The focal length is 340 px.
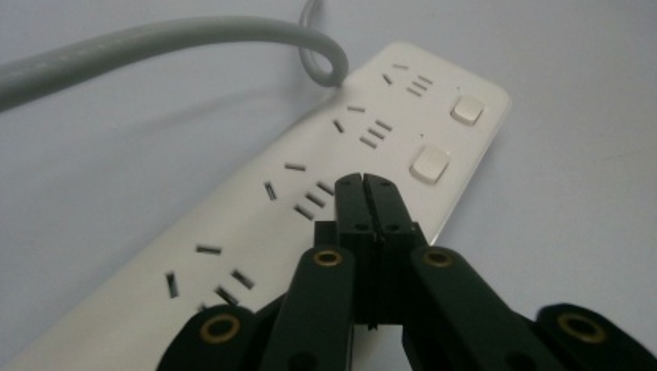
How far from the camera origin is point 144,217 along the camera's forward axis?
0.139 m

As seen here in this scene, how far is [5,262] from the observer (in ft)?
0.403

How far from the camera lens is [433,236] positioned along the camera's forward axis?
0.118 metres

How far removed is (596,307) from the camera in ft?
0.458

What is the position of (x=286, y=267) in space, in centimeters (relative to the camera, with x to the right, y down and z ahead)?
(-1.3, 2.5, 10.3)

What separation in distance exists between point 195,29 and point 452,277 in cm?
8.2

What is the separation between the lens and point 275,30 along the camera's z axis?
0.106 m

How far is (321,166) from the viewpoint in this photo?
0.128 m

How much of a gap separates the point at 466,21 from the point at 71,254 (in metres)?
0.291

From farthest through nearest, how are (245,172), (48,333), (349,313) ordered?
(245,172) > (48,333) > (349,313)

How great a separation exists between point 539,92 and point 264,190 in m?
0.200

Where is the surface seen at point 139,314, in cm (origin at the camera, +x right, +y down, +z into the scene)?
(-5.1, 3.5, 9.1)

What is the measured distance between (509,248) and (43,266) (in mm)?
186

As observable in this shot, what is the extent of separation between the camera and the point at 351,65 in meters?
0.215

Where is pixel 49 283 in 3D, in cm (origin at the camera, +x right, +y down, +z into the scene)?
(-9.9, 3.5, 12.0)

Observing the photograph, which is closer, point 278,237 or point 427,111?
point 278,237

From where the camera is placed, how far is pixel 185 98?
0.181 metres

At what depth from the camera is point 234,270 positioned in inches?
3.98

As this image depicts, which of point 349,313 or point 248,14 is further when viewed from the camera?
point 248,14

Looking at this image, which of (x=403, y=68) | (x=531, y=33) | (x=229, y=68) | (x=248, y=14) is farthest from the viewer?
(x=531, y=33)

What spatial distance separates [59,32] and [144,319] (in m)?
0.201

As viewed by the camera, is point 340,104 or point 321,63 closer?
point 340,104

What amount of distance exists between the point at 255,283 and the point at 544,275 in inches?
4.82
